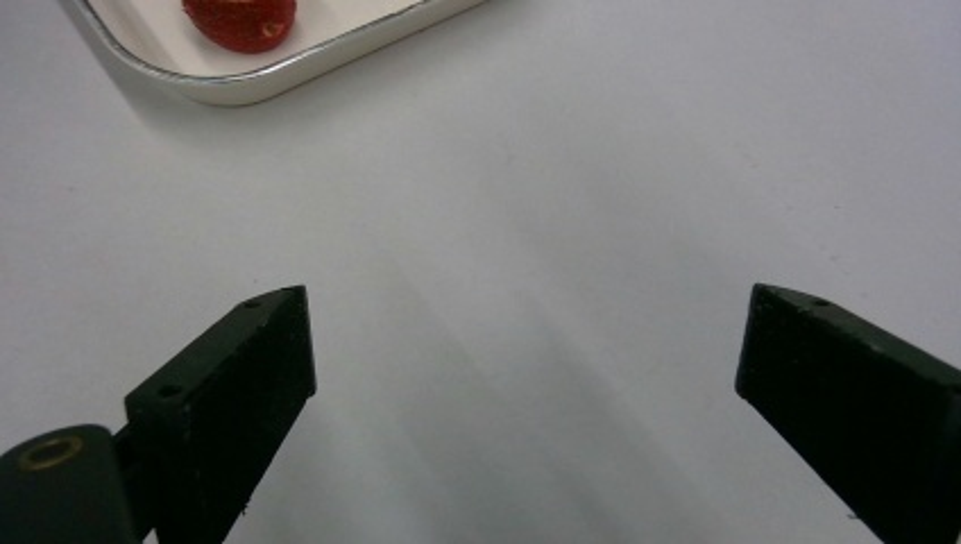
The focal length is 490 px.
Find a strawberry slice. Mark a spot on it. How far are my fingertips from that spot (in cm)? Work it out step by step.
Where the fingertips would meet: pixel (518, 300), depth ≈ 11.2 cm
Strawberry slice: pixel (245, 26), depth ≈ 13.9 cm
Forward = object depth − fingertip depth = 13.9 − 11.2 = 2.7 cm
Right of the fingertips ≈ -7.5 cm
Down from the fingertips ≈ -7.6 cm
Distance = √(forward² + right² + down²) = √(2.7² + (-7.5)² + (-7.6)²) = 11.0 cm
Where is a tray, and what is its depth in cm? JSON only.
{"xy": [146, 28], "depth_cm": 14.8}
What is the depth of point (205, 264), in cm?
13.0
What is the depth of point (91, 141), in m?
0.136
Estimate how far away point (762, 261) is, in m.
0.163
